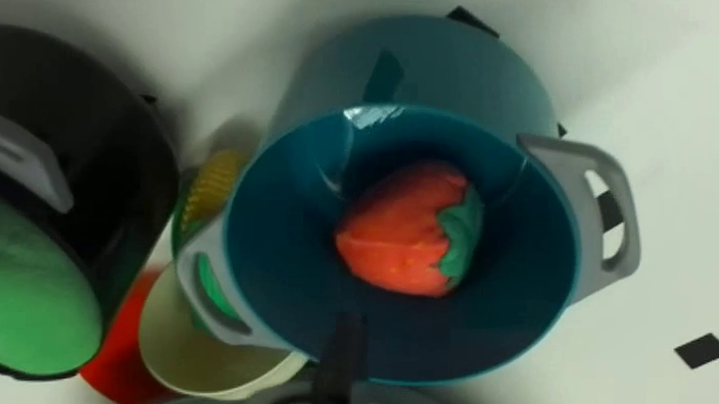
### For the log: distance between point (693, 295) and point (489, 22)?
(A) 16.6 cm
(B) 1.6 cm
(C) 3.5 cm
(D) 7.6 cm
(A)

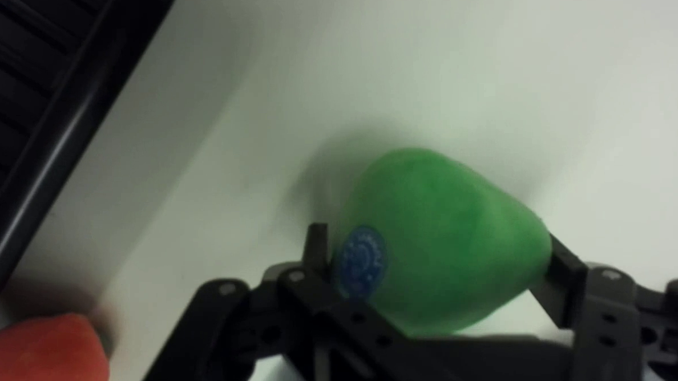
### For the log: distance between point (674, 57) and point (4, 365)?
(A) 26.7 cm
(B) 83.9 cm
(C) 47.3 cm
(A)

